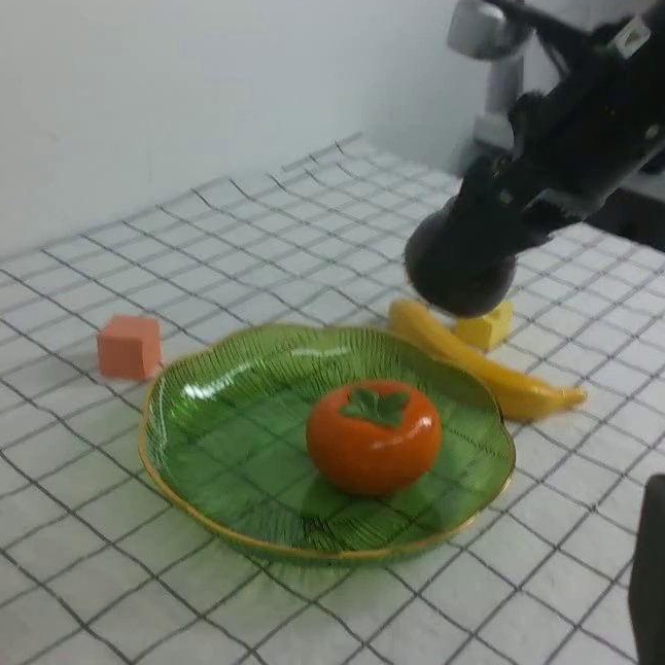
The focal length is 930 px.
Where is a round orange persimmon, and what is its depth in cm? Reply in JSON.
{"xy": [374, 419], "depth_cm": 58.7}
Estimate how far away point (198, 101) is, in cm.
103.3
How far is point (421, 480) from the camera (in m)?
0.64
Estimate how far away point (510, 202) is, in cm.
46.1
